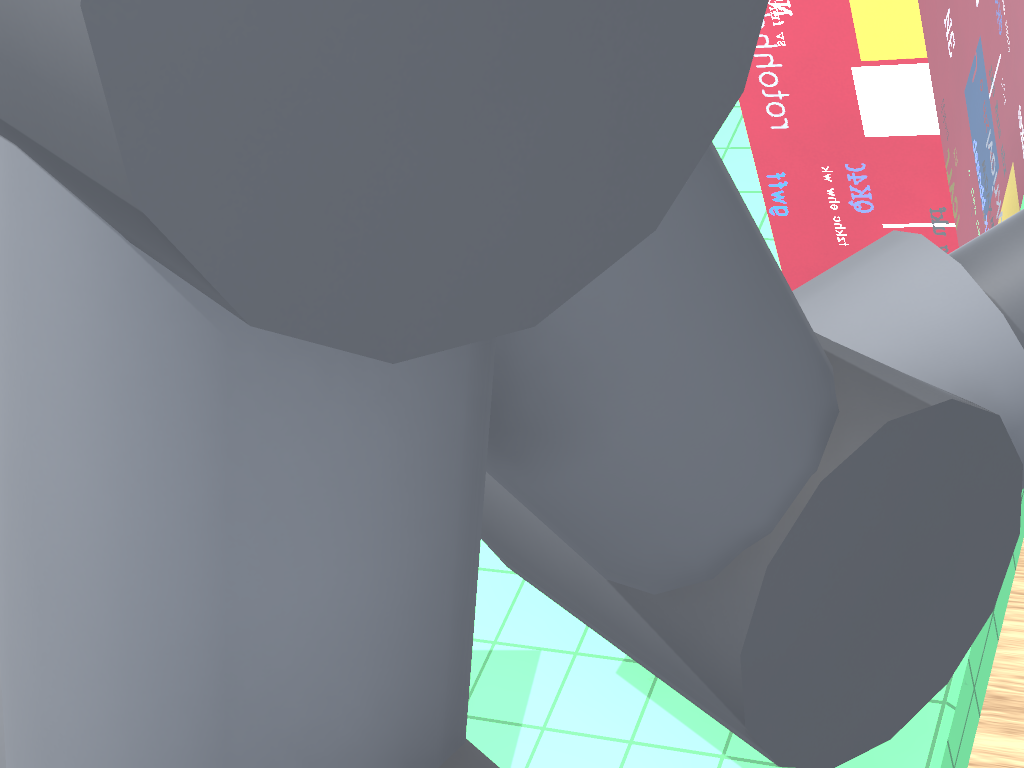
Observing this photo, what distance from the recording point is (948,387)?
409 millimetres

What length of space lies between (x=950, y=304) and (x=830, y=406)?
56 mm

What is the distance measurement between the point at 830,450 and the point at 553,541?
0.08m

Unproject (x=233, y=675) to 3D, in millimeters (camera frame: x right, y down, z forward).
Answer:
(-37, 39, 237)

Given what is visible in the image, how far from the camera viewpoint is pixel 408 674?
0.25 m

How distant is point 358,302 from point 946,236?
0.34m

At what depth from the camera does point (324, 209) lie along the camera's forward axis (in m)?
0.19

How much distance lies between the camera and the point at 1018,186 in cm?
59.4

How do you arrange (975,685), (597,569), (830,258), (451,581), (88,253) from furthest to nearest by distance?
(830,258) → (975,685) → (597,569) → (451,581) → (88,253)

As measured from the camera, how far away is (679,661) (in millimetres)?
400

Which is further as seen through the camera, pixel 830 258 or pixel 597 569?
pixel 830 258

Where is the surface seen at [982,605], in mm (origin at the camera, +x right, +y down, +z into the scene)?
(115, 54, 432)

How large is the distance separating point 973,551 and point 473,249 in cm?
24.7

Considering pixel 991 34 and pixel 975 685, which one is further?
pixel 991 34

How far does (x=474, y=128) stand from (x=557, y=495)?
0.15 meters

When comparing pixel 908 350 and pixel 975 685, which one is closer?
pixel 908 350

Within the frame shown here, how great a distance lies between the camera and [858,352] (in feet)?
1.35

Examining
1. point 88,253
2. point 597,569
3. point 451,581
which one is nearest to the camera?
point 88,253

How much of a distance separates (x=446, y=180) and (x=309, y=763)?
9.1 centimetres

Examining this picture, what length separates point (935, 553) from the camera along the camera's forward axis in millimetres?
410

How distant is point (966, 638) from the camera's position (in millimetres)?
434

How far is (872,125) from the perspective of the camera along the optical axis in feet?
1.61

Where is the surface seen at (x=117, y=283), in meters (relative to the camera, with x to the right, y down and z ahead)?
(-0.048, -0.012, 0.215)
